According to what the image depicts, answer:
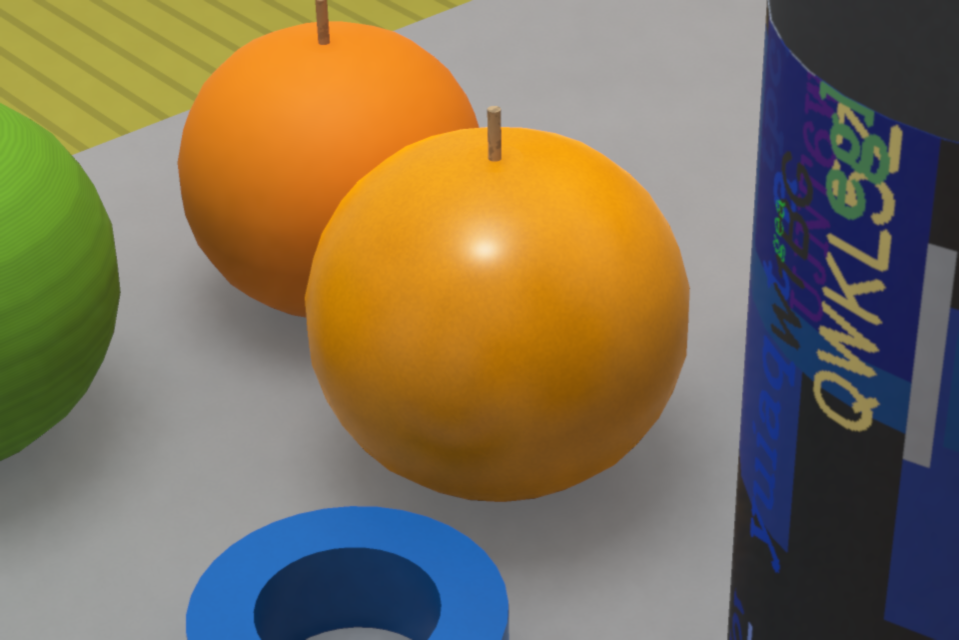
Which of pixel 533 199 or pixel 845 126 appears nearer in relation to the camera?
pixel 845 126

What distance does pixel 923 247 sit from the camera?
0.743ft

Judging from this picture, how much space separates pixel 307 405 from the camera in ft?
1.427

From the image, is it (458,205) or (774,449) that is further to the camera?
(458,205)

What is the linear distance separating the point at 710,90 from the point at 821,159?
1.038 feet

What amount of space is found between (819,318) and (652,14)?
352 mm

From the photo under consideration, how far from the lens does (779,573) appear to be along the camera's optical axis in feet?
0.888

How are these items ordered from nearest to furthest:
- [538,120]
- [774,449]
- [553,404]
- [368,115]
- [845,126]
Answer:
[845,126] < [774,449] < [553,404] < [368,115] < [538,120]

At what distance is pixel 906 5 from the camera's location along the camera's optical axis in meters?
0.215

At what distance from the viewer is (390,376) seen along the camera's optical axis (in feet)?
1.222

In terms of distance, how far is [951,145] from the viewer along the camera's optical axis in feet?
0.716

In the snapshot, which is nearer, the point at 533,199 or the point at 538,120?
the point at 533,199

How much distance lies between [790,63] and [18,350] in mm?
193

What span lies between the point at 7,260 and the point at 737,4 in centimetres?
27.5

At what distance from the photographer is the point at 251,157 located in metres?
0.425

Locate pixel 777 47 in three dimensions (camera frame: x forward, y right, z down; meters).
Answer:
(0.240, 0.034, -0.031)

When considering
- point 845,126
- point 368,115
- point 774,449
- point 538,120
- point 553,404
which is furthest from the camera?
point 538,120

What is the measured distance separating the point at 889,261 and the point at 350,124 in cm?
20.8

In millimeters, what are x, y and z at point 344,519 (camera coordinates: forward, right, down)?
(374, -24, 36)

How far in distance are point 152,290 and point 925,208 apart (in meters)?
0.277

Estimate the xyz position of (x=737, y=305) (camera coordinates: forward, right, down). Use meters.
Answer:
(0.463, 0.057, -0.003)

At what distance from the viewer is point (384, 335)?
371mm

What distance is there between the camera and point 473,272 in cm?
36.6
